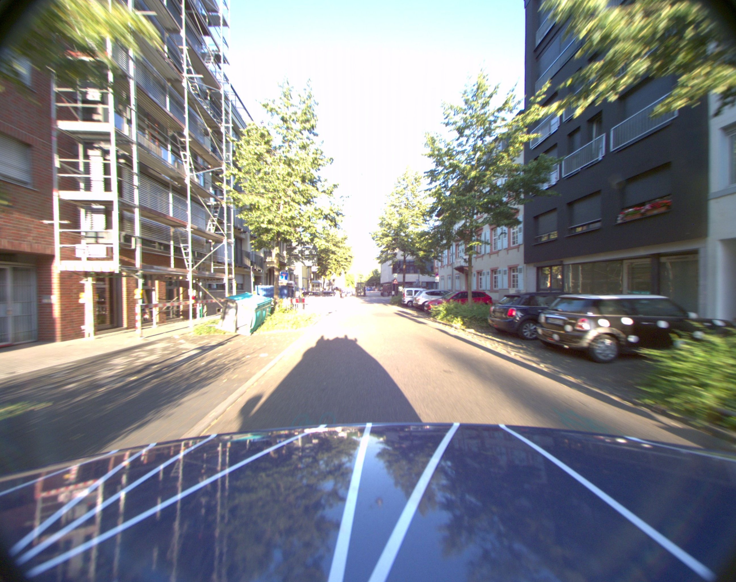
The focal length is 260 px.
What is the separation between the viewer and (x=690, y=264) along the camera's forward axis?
982cm

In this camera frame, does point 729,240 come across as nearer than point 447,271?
Yes

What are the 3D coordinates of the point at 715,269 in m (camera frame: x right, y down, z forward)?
(10.63, -0.75, 7.93)

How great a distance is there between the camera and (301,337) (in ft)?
30.6

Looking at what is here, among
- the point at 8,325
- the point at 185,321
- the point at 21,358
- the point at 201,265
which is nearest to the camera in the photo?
the point at 21,358

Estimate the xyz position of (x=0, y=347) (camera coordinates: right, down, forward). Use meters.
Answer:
(-11.21, 1.62, 7.85)

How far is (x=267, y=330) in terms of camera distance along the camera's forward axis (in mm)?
9951

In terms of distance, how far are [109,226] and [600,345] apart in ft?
47.0

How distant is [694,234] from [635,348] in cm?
659

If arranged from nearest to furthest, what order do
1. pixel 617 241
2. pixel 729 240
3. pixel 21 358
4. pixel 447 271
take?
pixel 21 358 → pixel 729 240 → pixel 617 241 → pixel 447 271

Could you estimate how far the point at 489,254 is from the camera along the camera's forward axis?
21.5 m

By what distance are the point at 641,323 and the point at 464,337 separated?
4.55 meters

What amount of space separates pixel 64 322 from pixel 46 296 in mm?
868

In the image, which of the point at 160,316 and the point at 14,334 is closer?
the point at 14,334

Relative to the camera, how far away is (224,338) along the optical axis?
9.13 m

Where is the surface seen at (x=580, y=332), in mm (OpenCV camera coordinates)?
(4498, 824, 5506)

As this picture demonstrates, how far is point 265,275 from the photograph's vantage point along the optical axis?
84.1ft

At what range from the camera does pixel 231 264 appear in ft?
56.2

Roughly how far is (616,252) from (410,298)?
14.5 m

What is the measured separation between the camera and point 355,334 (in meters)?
9.83

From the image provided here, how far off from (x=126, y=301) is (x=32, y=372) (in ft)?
17.6

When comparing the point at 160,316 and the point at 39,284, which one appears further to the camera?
the point at 160,316

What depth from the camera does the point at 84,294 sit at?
8159mm
